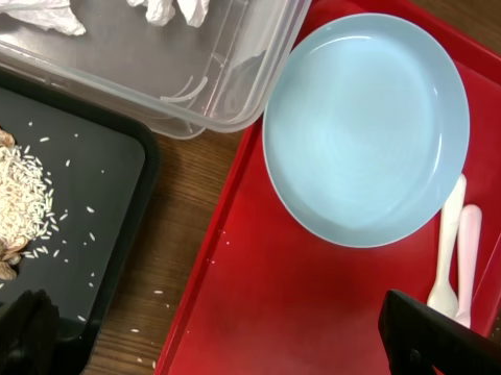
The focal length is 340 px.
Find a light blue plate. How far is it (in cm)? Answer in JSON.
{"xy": [365, 135], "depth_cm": 28.8}
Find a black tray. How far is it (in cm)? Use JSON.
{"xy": [115, 147], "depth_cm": 24.9}
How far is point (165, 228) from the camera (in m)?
0.266
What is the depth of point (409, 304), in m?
0.082
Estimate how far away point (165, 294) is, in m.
0.272
